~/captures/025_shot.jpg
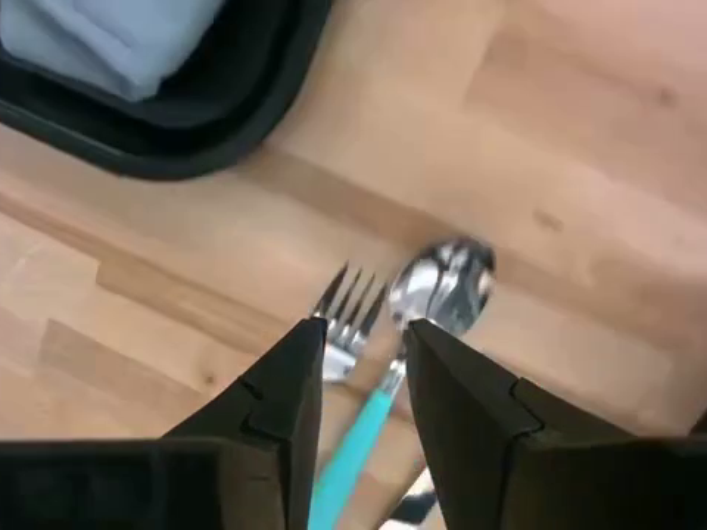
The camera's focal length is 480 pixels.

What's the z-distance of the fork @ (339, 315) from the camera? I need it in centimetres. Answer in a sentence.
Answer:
Looking through the camera, the fork @ (339, 315) is about 22.4cm away.
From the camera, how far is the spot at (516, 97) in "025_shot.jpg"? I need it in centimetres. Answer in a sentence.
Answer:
The distance from the camera to the spot at (516, 97) in "025_shot.jpg" is 19.0cm.
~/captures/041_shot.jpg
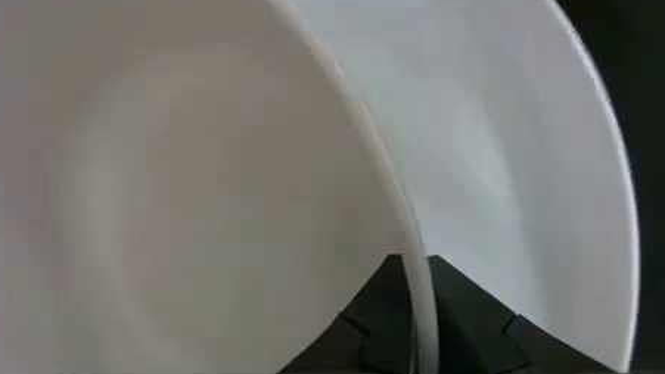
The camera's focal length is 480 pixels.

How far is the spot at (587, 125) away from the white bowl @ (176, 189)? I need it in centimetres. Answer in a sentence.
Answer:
Going straight from the spot at (587, 125) to the white bowl @ (176, 189) covers 12.0cm.
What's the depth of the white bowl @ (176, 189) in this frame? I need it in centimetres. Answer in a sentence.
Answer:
Along the camera's viewing axis, the white bowl @ (176, 189) is 14.5cm out.
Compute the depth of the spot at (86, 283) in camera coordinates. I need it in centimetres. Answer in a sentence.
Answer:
Measured from the camera, the spot at (86, 283) is 15.8cm away.
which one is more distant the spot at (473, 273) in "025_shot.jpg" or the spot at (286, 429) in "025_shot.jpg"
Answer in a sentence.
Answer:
Of the spot at (473, 273) in "025_shot.jpg" and the spot at (286, 429) in "025_shot.jpg", the one farther from the camera is the spot at (473, 273) in "025_shot.jpg".
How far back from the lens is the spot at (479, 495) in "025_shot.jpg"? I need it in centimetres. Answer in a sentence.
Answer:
Relative to the camera, the spot at (479, 495) in "025_shot.jpg" sits at a depth of 7.2cm.
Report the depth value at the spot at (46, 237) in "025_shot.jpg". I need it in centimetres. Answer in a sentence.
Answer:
From the lens, the spot at (46, 237) in "025_shot.jpg" is about 23.3cm away.
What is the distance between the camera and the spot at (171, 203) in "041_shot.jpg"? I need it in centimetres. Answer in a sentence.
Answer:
Looking through the camera, the spot at (171, 203) in "041_shot.jpg" is about 14.6cm away.
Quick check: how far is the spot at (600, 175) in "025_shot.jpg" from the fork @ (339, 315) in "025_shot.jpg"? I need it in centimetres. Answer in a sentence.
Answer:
Taking depth into account, the spot at (600, 175) in "025_shot.jpg" and the fork @ (339, 315) in "025_shot.jpg" are 12.4cm apart.
